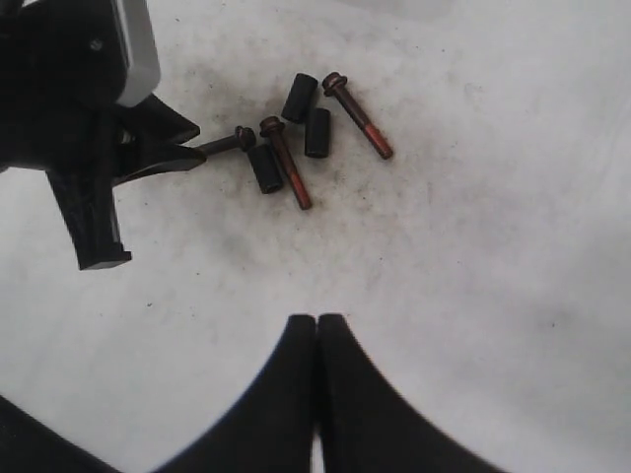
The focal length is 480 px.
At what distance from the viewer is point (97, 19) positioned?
19.9 centimetres

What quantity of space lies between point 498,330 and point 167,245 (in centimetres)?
25.1

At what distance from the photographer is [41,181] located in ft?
1.38

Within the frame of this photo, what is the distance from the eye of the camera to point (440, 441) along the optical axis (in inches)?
2.64

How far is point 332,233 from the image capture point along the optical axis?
0.35m

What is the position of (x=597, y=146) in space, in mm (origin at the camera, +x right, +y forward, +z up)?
(180, 314, 43)

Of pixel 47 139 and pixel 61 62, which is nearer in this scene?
pixel 61 62

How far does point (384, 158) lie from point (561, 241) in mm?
127

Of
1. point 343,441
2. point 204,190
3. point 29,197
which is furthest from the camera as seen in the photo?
point 29,197

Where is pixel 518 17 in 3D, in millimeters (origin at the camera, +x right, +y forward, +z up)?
(138, 335, 135)

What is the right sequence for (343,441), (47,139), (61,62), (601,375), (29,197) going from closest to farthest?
(343,441), (61,62), (47,139), (601,375), (29,197)

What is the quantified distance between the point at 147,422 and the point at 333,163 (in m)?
0.24

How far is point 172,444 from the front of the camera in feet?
1.20

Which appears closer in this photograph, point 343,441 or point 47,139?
point 343,441

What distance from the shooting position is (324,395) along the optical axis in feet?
0.31

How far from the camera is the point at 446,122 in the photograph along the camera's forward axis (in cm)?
34.0

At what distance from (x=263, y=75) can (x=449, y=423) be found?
0.28 metres

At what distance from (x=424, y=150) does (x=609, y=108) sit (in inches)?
4.65

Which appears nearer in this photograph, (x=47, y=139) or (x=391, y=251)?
(x=47, y=139)

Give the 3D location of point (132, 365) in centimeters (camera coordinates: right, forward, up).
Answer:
(-14.4, 38.0, -11.8)

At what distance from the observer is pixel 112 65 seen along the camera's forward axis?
0.656 ft

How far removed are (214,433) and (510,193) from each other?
295 mm

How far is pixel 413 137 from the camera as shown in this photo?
0.34 meters
